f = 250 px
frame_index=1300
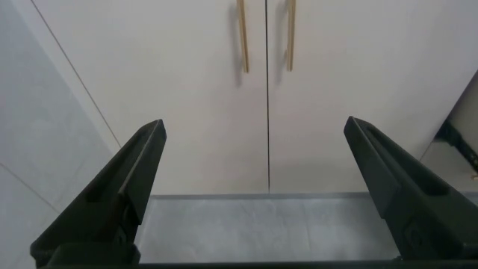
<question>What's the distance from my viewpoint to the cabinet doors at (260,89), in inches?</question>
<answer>20.6 inches</answer>
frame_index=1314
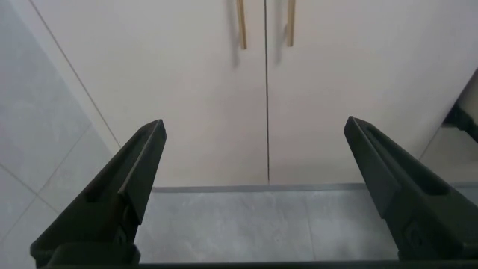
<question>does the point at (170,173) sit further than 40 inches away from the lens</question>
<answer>No</answer>
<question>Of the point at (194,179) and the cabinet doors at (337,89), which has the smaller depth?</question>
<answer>The cabinet doors at (337,89)</answer>
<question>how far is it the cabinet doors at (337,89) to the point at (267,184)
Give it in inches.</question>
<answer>15.2 inches</answer>
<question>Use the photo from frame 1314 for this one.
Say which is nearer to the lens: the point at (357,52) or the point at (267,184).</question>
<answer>The point at (357,52)</answer>
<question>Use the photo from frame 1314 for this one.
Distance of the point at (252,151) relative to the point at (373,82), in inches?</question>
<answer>13.1 inches</answer>
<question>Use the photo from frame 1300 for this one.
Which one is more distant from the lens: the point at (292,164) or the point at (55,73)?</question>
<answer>The point at (292,164)</answer>
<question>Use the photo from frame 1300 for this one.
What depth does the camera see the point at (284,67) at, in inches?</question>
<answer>19.0 inches</answer>
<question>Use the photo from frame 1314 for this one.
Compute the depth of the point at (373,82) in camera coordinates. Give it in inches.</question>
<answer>19.8 inches</answer>
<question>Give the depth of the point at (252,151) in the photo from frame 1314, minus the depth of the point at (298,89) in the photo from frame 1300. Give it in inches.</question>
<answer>6.1 inches</answer>
